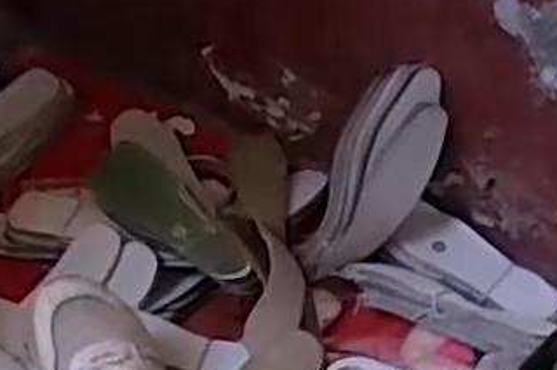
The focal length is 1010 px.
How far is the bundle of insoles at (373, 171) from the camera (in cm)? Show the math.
Edge pixels: (413, 64), (335, 272)
Physical size ≈ 22.1 cm
Size in the image = √((413 − 335)² + (272 − 64)²) = 222 px
Depth = focal length × physical size / size in the image = 1010 × 22.1 / 222 = 100.5 cm
